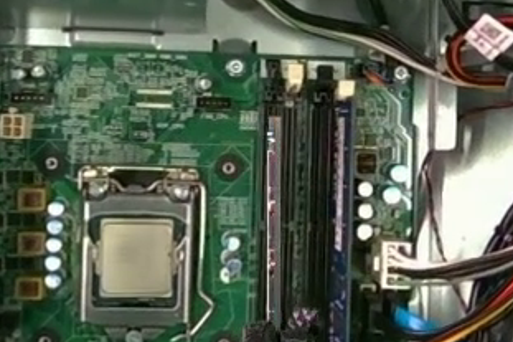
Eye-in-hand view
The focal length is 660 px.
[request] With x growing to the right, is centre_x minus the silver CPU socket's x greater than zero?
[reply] yes
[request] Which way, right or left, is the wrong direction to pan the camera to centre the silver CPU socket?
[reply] right
